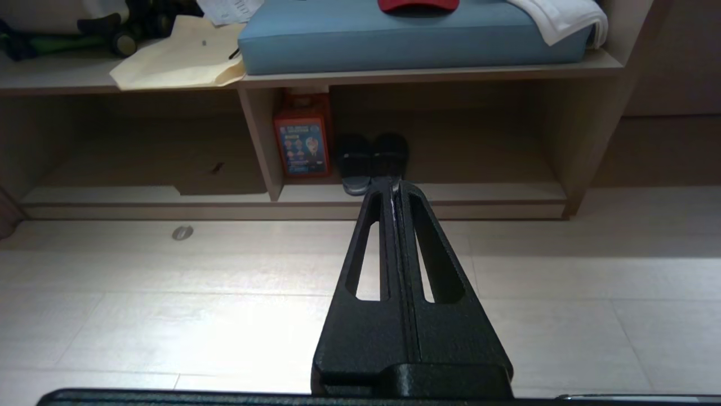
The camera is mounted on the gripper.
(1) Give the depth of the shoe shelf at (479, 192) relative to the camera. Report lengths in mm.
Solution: 1010 mm
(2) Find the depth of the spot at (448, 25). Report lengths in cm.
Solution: 72.5 cm
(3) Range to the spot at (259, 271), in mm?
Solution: 949 mm
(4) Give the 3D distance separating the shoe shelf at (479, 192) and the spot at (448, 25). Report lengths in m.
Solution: 0.455 m
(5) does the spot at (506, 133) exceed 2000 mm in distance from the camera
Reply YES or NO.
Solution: NO
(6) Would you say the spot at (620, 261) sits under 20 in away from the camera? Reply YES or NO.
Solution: NO
